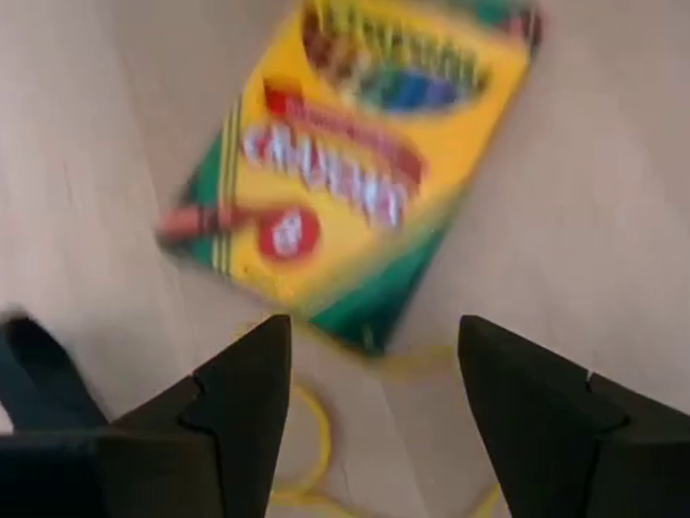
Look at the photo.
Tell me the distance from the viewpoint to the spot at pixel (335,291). 12.4 centimeters
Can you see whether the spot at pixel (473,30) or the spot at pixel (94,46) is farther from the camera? the spot at pixel (94,46)
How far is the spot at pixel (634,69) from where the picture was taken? 14.0 centimeters
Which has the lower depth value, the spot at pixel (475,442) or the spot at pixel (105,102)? the spot at pixel (475,442)
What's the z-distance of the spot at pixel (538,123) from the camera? 14.0 centimeters
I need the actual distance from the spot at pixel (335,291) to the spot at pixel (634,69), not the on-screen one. 11.2 centimeters
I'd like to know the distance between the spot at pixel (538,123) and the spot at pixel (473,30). 3.3 centimeters
